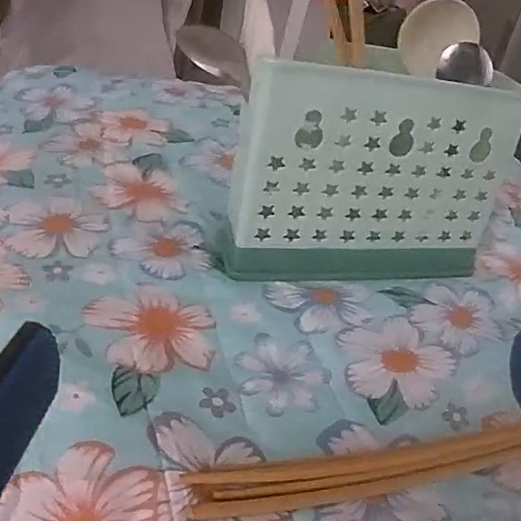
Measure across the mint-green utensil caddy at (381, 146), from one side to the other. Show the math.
Physical size ≈ 15.2 cm
Opposite edges: (361, 277), (396, 52)
Size in the image = √((396 − 361)² + (277 − 52)²) = 228 px
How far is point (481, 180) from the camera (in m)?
0.36
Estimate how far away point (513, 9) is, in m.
1.81
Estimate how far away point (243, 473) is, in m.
0.21
